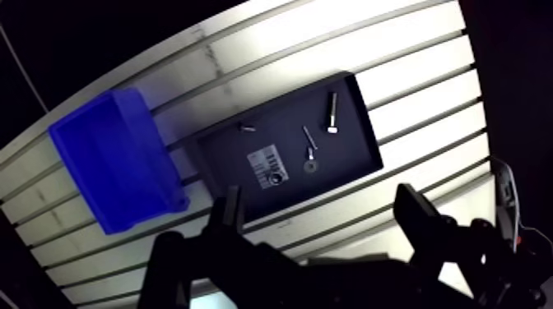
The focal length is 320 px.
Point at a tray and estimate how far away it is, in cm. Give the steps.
Location: (361, 141)
Endpoints: (207, 183), (368, 117)
Apparent size = √((368 - 207)² + (183 - 117)²) = 174 px
Real size ≈ 20.8 cm
Depth = focal length × real size / apparent size = 320 × 20.8 / 174 = 38.3 cm
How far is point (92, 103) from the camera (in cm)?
29.2
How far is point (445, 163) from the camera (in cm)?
40.5
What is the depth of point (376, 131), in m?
0.387
